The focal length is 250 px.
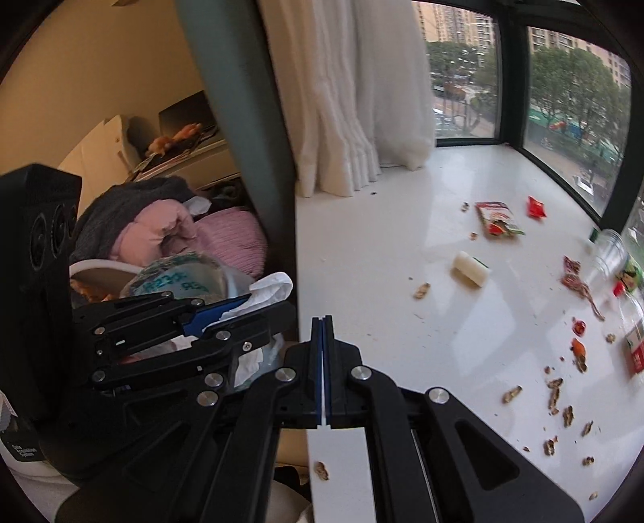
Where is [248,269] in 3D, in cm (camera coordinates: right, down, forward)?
(-18.7, 0.9, 63.7)

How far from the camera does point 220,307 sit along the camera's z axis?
5.06 inches

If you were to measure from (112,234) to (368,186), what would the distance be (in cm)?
61.6

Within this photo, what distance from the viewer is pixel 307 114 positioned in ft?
1.484

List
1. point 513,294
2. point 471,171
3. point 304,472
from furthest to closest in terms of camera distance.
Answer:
point 471,171 > point 304,472 > point 513,294

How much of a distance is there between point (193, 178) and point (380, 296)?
737mm

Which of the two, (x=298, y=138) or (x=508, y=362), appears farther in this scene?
(x=298, y=138)

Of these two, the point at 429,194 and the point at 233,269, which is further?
the point at 429,194

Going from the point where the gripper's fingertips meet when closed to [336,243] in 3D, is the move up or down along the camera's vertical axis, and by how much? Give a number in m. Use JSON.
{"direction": "up", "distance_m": 0.080}

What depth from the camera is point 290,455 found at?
393mm

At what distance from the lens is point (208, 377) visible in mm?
75

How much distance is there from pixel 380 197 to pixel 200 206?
1.578 ft

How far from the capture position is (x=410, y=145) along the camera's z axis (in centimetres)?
53.3

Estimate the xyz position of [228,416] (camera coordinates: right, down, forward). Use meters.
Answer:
(-0.028, 0.046, 0.062)

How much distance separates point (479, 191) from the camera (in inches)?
18.86

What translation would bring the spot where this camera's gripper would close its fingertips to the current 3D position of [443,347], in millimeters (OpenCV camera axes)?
(165, 72, 157)

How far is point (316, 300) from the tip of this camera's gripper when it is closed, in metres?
0.253

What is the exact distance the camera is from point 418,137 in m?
0.510

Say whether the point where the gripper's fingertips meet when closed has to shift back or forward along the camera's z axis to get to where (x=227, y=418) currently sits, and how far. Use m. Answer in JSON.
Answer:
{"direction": "back", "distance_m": 0.068}

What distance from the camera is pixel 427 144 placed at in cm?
52.3

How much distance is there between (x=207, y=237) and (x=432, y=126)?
625 millimetres

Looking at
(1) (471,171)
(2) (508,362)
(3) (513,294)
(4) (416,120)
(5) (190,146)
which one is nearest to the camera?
(2) (508,362)

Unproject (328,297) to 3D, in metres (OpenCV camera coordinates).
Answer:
(0.014, 0.048, 0.381)

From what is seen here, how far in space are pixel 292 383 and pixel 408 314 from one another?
11.56 inches

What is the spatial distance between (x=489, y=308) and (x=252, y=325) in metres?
0.344

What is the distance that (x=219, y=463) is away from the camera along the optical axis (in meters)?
0.048

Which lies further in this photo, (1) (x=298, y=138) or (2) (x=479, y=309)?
(1) (x=298, y=138)
